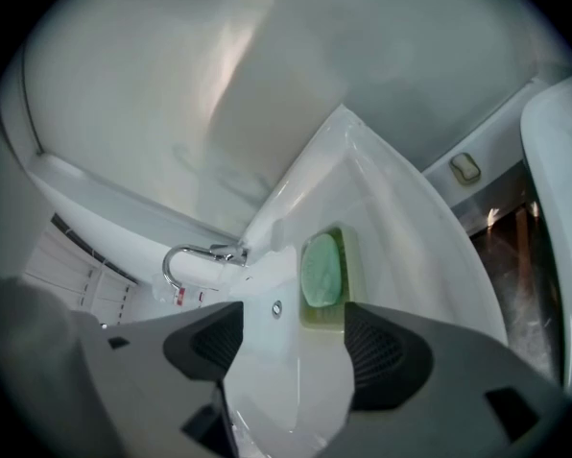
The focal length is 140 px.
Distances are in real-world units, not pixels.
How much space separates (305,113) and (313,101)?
0.03 meters

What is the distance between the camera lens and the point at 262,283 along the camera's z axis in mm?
497

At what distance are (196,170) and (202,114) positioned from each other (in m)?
0.19

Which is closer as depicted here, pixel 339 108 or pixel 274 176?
pixel 339 108

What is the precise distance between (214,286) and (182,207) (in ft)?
3.33

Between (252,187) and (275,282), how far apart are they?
1.095 feet

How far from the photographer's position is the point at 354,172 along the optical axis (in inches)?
7.73

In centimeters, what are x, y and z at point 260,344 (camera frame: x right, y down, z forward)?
(-10.3, 46.0, 48.4)

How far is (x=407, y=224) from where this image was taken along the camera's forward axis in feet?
0.35

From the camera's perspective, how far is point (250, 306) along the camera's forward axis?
0.65m

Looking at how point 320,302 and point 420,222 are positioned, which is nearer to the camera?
point 420,222

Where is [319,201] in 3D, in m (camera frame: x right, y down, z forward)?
(0.060, -0.051, 0.257)

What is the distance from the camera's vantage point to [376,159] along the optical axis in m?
0.15

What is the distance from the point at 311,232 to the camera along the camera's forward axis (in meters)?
0.25

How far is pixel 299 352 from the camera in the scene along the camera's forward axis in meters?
0.17

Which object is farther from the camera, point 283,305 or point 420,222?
point 283,305

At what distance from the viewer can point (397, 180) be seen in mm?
118
